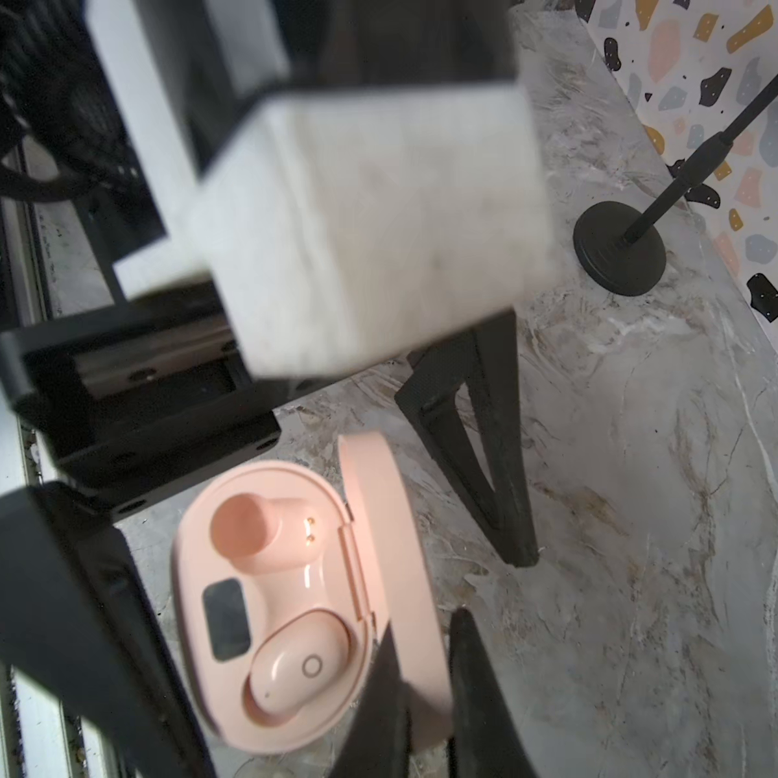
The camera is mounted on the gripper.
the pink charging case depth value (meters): 0.10
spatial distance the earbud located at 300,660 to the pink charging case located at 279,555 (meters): 0.02
